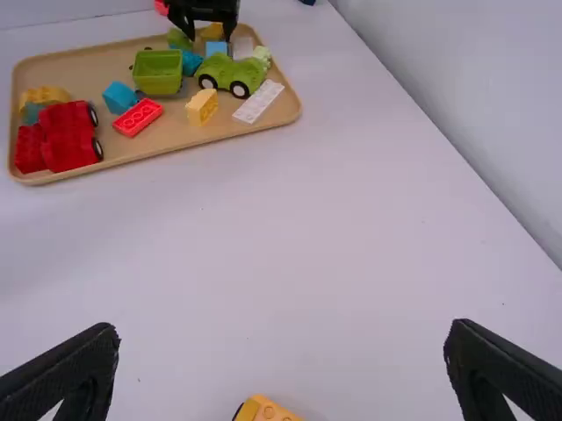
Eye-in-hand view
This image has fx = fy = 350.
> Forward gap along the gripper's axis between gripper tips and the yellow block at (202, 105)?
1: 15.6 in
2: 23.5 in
1: 15.6 in
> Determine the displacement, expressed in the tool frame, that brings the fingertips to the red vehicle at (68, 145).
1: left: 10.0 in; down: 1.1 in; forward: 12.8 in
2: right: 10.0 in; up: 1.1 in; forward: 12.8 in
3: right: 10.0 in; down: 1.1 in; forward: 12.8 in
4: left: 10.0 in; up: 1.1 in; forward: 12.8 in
1: left: 10.0 in; down: 1.1 in; forward: 12.8 in
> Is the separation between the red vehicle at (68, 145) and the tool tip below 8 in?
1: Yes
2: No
2: No
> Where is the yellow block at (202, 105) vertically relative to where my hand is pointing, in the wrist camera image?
up: 0.2 in
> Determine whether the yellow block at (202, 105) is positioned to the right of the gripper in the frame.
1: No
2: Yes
1: No
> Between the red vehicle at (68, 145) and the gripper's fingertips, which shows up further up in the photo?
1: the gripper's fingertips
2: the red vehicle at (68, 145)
2: the red vehicle at (68, 145)
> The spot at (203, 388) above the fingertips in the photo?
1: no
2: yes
1: no
